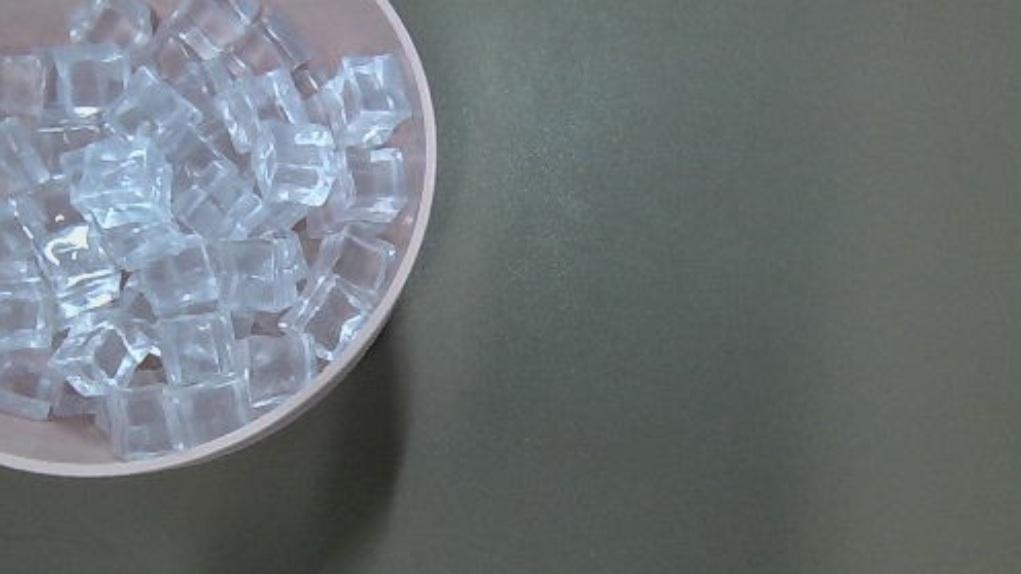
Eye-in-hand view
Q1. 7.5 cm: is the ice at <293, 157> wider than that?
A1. no

